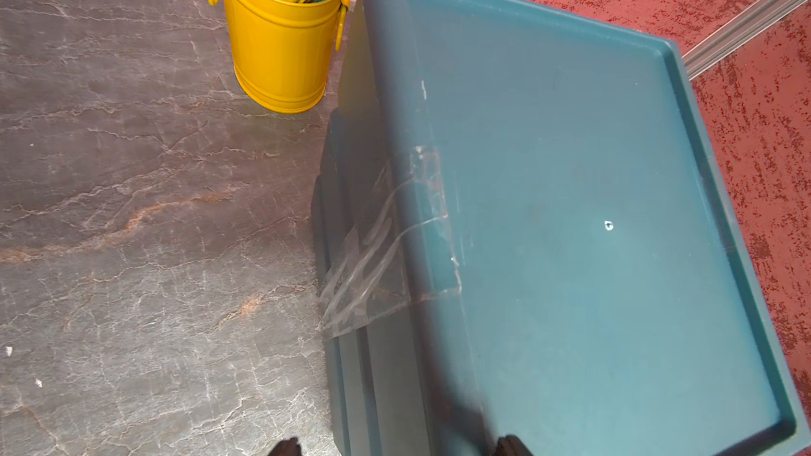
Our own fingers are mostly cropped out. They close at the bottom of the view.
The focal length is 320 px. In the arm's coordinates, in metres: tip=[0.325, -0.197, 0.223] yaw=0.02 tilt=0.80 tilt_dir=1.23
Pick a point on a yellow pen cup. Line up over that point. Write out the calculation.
Yellow pen cup: pixel (283, 49)
Where the gripper would land: (314, 394)
Error right in the picture ≈ -0.049 m
Error up in the picture ≈ 0.259 m
Picture right, in the arm's axes = (cos(yaw), sin(yaw)) = (cos(0.02), sin(0.02)) = (1.000, 0.020)
Picture up, in the arm's axes = (-sin(yaw), cos(yaw)) = (-0.020, 1.000)
Move = error right × picture right + error up × picture up = -0.049 × (1.000, 0.020) + 0.259 × (-0.020, 1.000) = (-0.054, 0.258) m
Target = tip + move = (0.325, -0.197) + (-0.054, 0.258) = (0.271, 0.061) m
Length of the move = √((-0.054)² + 0.258²) = 0.264 m
Already lined up (within 0.02 m)? 0.264 ≥ 0.02, so no
